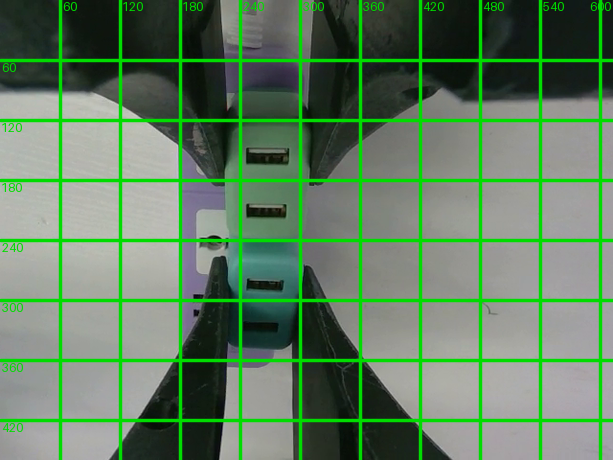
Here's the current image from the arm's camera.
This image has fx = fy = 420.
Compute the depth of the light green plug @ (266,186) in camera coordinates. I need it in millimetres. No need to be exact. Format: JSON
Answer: {"value_mm": 124}
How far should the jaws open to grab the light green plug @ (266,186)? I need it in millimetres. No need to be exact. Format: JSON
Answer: {"value_mm": 24}
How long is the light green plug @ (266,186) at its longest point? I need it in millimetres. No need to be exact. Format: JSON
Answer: {"value_mm": 47}
